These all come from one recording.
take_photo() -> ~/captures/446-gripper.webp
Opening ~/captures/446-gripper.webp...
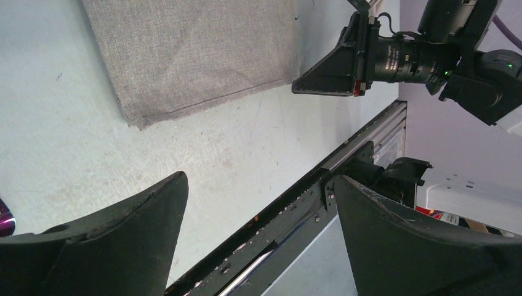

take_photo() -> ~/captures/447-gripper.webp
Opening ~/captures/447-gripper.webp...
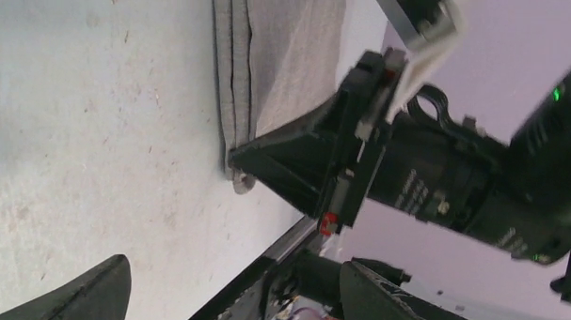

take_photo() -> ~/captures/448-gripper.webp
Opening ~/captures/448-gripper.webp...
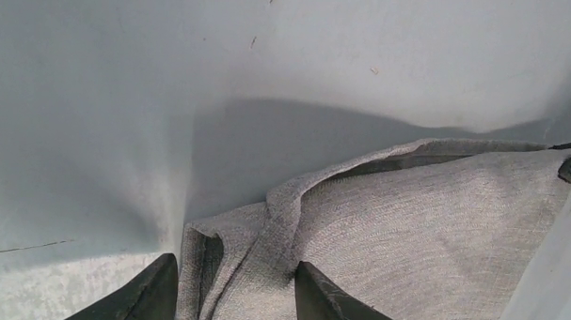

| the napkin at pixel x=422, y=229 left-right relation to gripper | right |
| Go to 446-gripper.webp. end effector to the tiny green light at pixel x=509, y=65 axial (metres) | 0.176 |
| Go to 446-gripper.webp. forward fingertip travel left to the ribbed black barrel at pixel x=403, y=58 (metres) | 0.214 |
